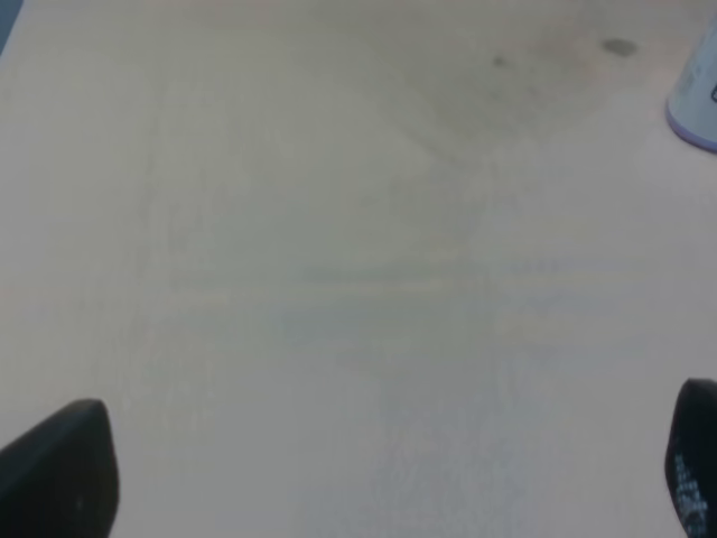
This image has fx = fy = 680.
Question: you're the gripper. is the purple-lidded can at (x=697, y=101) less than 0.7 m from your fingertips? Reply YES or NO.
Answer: YES

